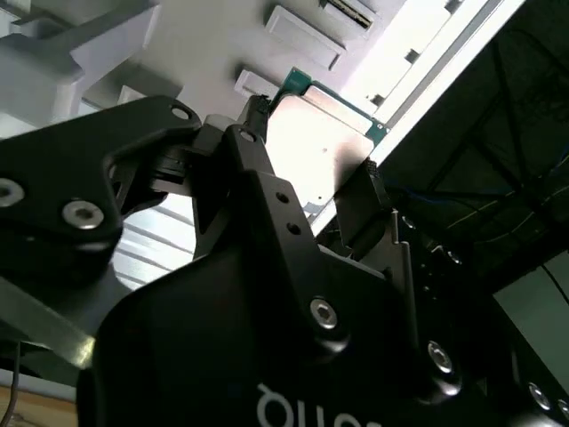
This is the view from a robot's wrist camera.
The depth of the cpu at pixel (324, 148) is 14.6 cm.
